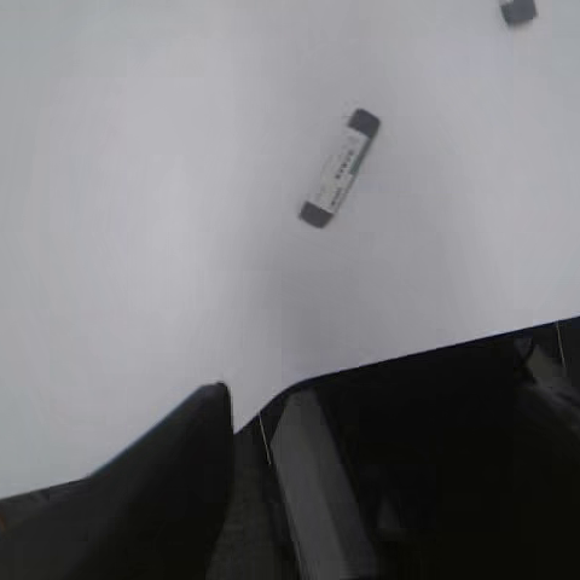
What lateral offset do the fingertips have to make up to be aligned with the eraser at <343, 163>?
12 millimetres left or so.
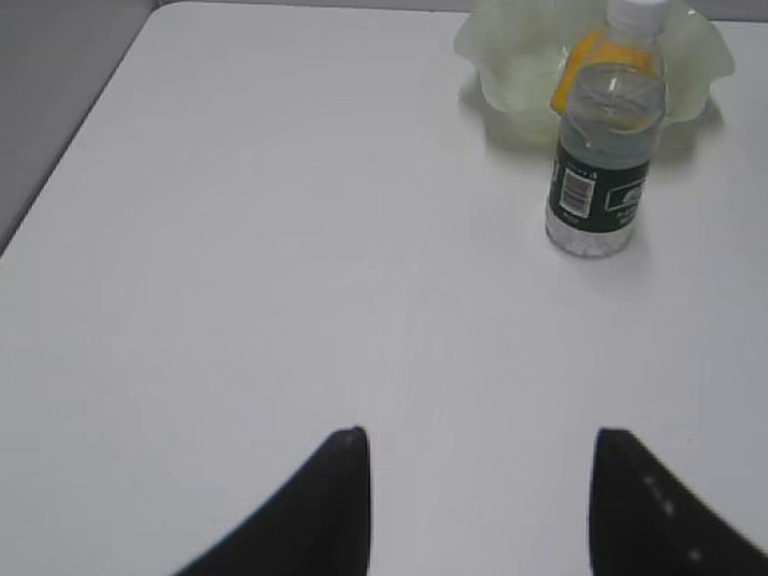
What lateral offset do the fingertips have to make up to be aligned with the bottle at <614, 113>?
79 millimetres right or so.
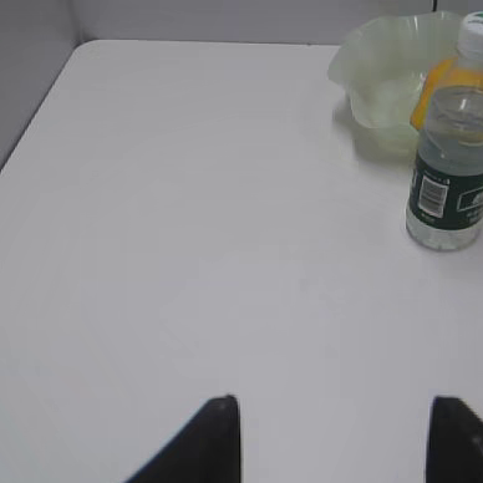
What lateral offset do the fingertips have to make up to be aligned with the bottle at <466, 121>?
91 millimetres right or so.
